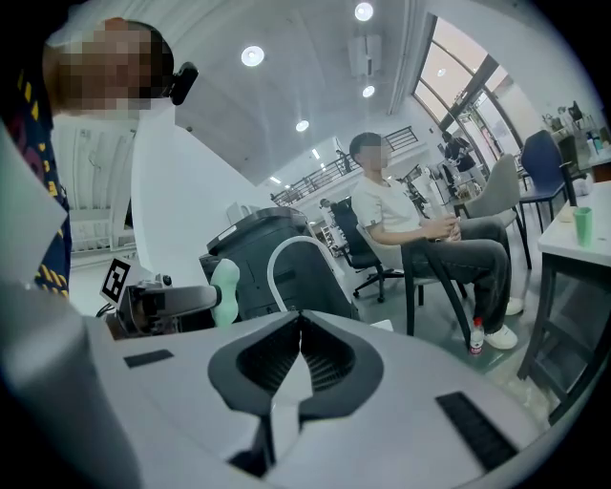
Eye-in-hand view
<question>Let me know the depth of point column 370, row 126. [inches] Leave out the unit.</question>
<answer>177.5</answer>
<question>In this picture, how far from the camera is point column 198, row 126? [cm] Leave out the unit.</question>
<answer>289.5</answer>
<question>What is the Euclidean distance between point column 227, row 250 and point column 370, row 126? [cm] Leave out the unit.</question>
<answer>668.3</answer>
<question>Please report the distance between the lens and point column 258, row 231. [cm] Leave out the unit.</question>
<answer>65.8</answer>
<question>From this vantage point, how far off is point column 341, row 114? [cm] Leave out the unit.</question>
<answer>405.8</answer>
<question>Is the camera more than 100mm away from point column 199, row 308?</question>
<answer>yes</answer>
